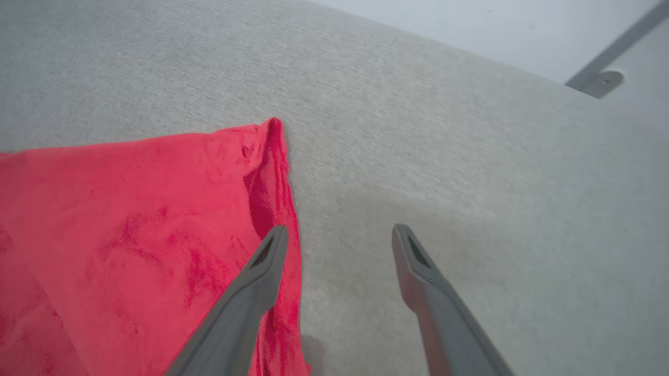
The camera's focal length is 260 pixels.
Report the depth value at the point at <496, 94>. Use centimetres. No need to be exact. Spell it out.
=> twenty-five centimetres
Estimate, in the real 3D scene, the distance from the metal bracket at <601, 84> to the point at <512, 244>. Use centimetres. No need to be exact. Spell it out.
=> thirty-nine centimetres
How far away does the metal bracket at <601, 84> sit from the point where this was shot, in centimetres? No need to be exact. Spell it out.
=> thirty-nine centimetres
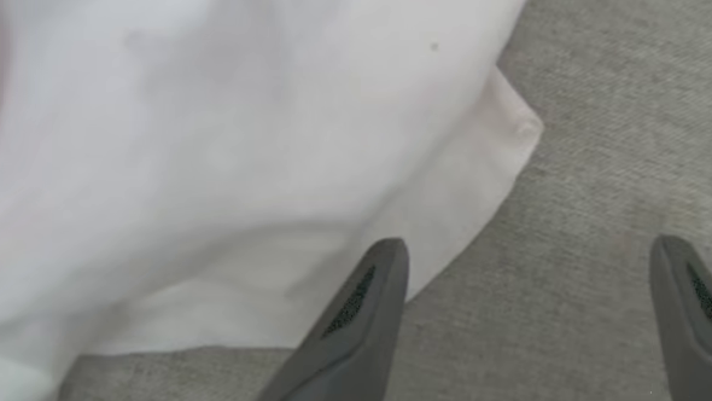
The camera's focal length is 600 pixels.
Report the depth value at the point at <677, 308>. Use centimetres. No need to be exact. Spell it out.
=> eight centimetres
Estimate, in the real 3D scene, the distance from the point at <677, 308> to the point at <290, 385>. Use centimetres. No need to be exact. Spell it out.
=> five centimetres
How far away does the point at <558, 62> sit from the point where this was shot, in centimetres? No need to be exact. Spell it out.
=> thirteen centimetres
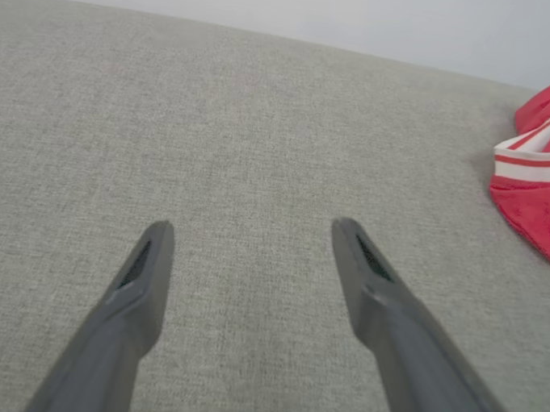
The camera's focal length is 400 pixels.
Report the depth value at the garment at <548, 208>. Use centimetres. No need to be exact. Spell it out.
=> twenty-two centimetres
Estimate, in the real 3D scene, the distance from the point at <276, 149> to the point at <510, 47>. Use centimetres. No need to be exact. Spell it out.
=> fifty-one centimetres
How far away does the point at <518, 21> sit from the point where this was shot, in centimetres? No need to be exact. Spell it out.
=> fifty-four centimetres
